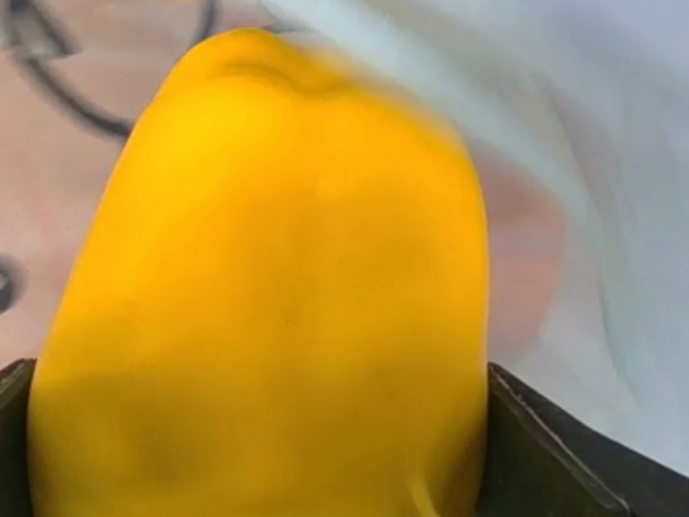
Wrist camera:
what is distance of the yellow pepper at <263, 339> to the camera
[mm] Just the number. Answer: 117
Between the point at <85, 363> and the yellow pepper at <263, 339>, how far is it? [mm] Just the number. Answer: 26
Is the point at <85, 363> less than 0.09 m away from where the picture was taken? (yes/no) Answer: no
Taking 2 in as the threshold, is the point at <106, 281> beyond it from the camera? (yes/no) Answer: yes
